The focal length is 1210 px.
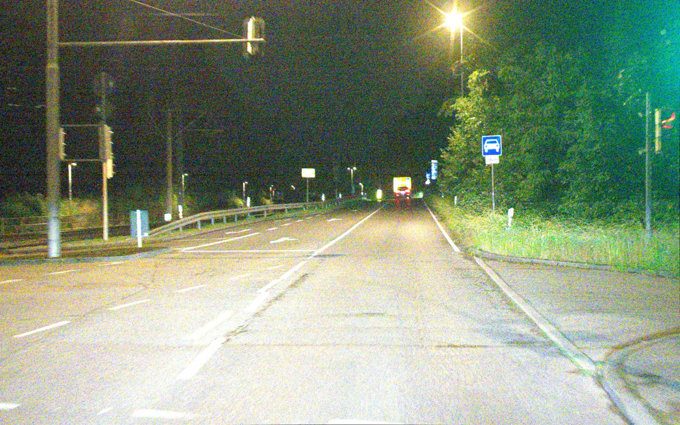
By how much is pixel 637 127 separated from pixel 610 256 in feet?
21.9

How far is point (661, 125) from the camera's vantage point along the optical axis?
80.8 feet

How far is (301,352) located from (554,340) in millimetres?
2893

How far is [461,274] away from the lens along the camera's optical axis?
23.6 m

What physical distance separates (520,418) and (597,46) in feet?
97.8

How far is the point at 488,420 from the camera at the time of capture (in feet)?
28.0

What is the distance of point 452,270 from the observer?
81.5ft

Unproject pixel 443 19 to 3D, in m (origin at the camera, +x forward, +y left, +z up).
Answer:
(77.30, -6.77, 11.96)

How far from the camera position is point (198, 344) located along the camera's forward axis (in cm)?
1265

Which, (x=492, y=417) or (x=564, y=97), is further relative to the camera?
(x=564, y=97)

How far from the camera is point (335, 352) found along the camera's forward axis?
12033 millimetres

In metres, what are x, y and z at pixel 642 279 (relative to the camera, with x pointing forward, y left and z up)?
(22.70, -5.71, -1.34)

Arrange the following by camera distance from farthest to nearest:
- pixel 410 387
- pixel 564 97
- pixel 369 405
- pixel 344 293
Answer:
pixel 564 97 → pixel 344 293 → pixel 410 387 → pixel 369 405

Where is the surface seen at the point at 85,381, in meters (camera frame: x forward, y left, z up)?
(10.10, 2.10, -1.43)

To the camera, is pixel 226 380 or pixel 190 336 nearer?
pixel 226 380

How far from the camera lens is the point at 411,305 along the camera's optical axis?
56.4ft

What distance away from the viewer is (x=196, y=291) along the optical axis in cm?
1961

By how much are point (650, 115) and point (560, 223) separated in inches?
138

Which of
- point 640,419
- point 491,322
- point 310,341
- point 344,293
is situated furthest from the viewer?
point 344,293

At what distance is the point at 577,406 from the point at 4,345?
20.6 feet

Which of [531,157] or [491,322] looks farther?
[531,157]

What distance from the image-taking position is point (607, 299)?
59.7ft

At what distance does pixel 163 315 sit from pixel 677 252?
476 inches
